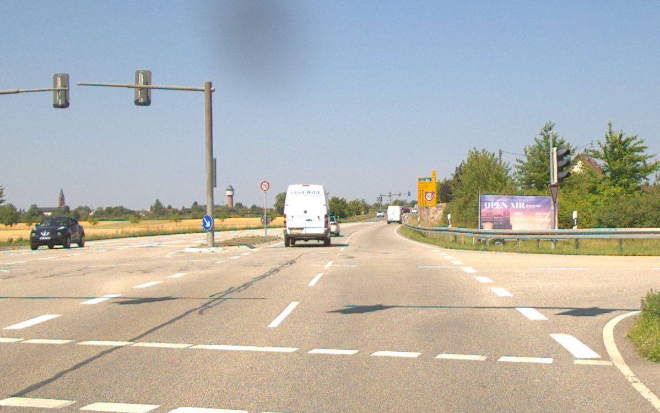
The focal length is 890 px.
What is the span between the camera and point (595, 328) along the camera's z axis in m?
10.7

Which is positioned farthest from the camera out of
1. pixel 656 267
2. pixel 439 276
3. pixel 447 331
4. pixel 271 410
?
pixel 656 267

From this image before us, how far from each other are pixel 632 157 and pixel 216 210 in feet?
75.1

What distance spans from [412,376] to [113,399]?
101 inches

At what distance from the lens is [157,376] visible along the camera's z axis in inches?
323

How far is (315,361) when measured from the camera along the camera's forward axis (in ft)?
29.1

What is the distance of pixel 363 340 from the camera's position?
33.3 ft

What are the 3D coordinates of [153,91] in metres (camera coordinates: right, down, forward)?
(-6.94, -4.35, 36.16)

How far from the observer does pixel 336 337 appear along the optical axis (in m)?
10.4

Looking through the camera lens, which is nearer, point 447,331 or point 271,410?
point 271,410

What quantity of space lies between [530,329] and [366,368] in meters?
3.07

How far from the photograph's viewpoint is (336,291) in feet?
52.4

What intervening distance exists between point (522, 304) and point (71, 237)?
117 feet

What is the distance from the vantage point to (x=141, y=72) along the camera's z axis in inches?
1440

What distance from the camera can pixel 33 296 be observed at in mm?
16315

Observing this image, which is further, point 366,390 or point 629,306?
point 629,306

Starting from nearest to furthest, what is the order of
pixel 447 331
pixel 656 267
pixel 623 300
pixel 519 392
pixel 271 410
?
1. pixel 271 410
2. pixel 519 392
3. pixel 447 331
4. pixel 623 300
5. pixel 656 267

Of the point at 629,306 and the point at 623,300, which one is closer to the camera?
the point at 629,306

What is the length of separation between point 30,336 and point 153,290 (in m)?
6.01

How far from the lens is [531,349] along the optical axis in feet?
30.3

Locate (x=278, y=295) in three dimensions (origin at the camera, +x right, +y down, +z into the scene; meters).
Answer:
(-0.88, 1.47, 15.50)

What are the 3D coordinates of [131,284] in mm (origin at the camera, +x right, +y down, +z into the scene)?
(-4097, 1541, 18974)

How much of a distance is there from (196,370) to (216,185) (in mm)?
28358
